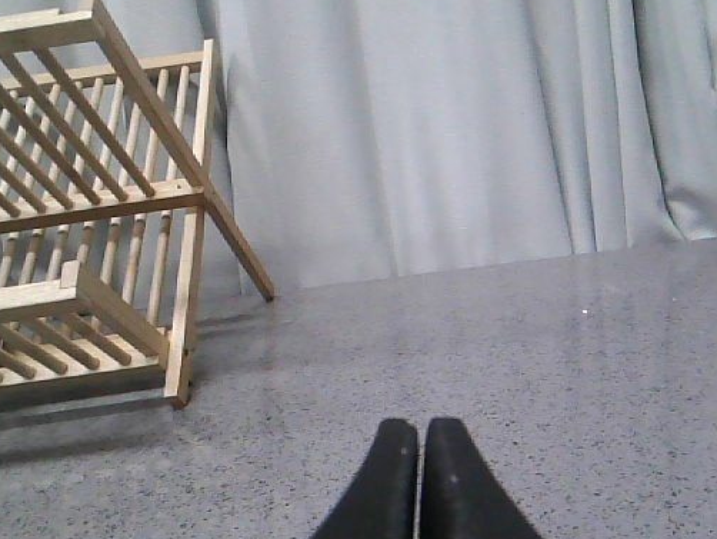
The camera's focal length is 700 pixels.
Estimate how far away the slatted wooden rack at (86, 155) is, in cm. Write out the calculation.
True size ≈ 24.2 cm
Edge pixels: (118, 30), (118, 383)
Size in the image = 383 - 30 = 353 px
Depth = focal length · true size / size in the image = 700 · 24.2 / 353 = 48.0 cm
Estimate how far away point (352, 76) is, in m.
0.758
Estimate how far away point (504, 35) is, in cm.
72.0
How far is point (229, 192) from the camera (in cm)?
77.8
